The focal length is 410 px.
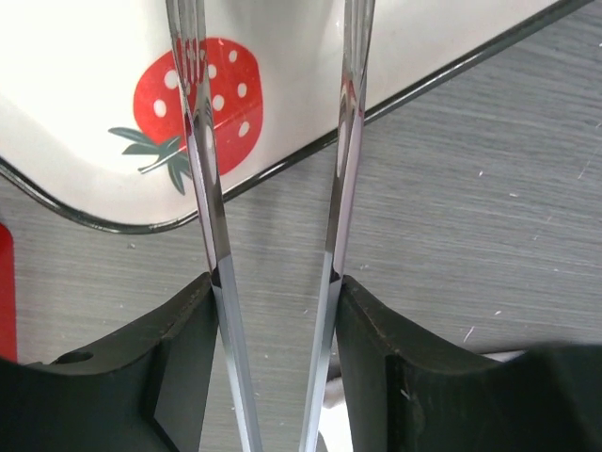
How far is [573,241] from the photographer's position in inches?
8.10

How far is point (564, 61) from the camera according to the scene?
145 mm

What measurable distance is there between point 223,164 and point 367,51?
0.065 m

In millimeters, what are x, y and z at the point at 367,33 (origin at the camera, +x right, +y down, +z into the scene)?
(20, -59, 126)

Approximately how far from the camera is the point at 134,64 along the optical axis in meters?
0.135

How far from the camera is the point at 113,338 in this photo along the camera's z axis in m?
0.084

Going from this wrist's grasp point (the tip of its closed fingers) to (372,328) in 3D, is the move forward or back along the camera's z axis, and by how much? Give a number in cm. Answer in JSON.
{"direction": "back", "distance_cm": 5.7}

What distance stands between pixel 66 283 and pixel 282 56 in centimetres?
17.0

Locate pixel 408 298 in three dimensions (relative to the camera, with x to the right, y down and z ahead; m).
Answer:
(0.060, 0.041, 0.232)

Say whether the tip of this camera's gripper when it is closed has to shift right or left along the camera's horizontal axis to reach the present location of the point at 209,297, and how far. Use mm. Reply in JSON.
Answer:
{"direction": "left", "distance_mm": 18}

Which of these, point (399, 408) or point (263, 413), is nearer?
point (399, 408)

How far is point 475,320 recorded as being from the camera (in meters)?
0.249

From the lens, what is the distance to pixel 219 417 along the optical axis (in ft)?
1.101

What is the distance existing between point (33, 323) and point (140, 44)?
0.637 feet

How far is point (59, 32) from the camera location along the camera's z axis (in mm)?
127

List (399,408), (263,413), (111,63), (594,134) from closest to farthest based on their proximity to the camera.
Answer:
(399,408)
(111,63)
(594,134)
(263,413)

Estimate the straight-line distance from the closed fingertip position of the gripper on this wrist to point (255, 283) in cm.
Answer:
7.4

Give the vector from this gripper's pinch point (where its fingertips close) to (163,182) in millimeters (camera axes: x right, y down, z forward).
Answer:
(-46, -38, 14)

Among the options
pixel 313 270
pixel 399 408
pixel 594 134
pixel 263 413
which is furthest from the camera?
pixel 263 413

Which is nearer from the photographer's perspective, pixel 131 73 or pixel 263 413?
pixel 131 73

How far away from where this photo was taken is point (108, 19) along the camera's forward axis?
126 mm

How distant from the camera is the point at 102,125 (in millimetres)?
149

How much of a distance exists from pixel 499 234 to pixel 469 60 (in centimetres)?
9.6

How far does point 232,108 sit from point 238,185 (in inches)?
1.10

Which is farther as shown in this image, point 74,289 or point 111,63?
point 74,289

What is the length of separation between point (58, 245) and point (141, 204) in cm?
6.4

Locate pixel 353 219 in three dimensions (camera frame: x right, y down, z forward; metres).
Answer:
(0.024, -0.003, 0.191)
